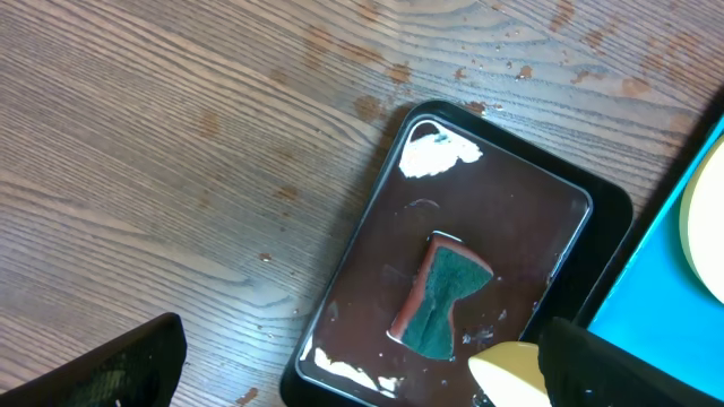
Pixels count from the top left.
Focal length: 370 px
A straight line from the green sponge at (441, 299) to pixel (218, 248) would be 192 mm long.
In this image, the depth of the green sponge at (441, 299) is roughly 295 mm.
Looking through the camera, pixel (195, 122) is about 299 mm away.
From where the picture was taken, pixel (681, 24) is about 287 mm away.
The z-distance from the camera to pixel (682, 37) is 288 mm.
